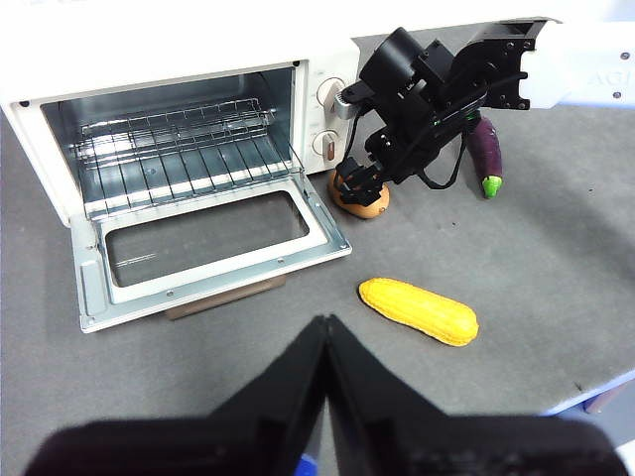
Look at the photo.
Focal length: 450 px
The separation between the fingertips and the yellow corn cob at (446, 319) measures 38.3 cm.
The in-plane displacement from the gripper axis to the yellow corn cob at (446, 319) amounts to 12.8 cm to the right and 17.8 cm down.
